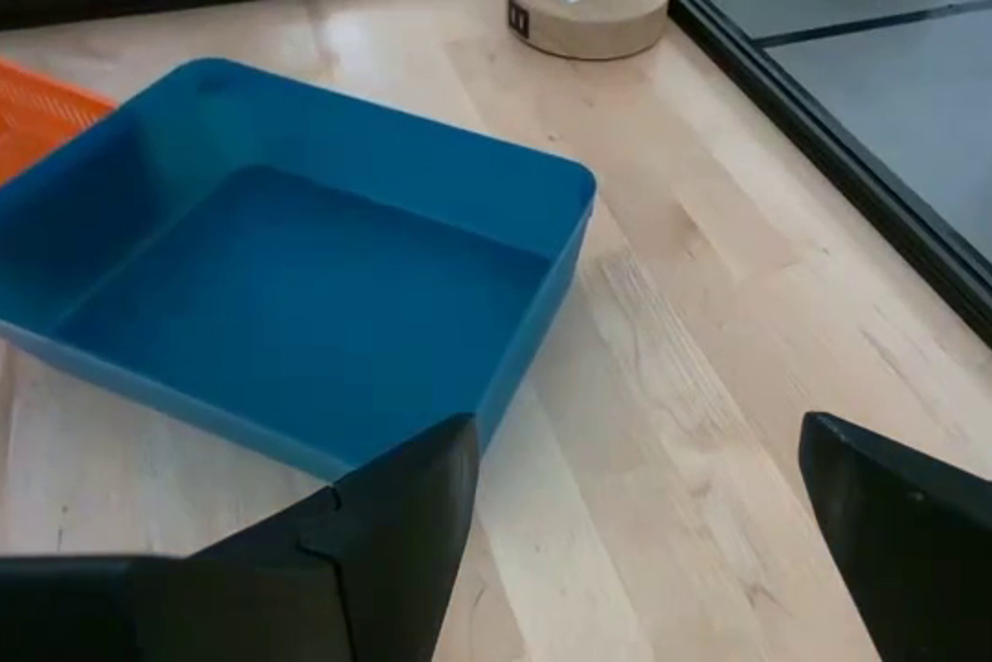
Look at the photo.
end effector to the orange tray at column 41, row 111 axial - 0.281 meters.
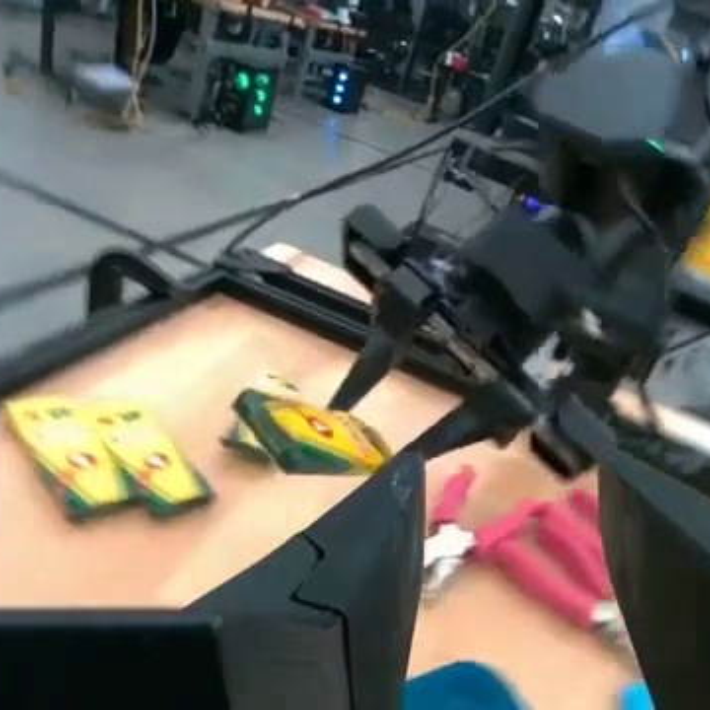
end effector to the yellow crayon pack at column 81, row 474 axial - 0.211 meters.
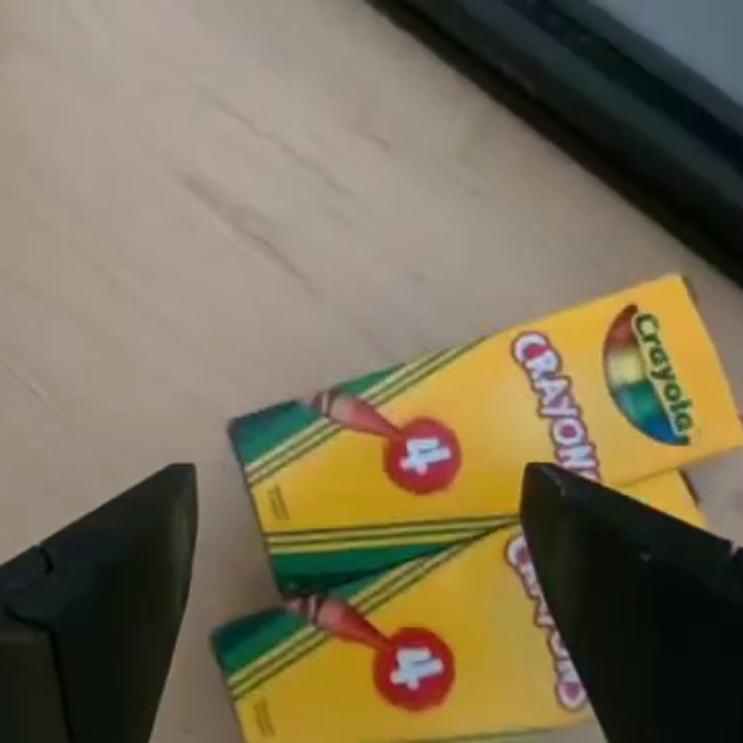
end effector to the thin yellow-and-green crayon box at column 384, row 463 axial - 0.020 meters.
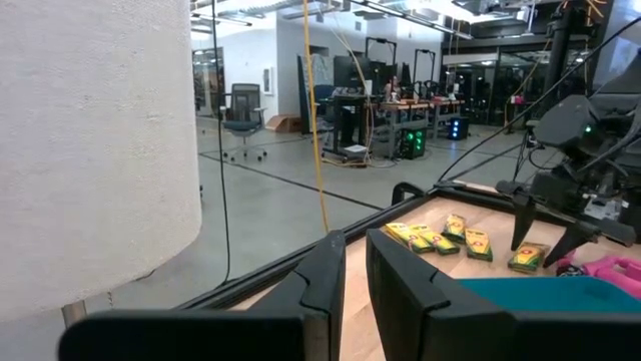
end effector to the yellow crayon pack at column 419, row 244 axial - 0.363 meters.
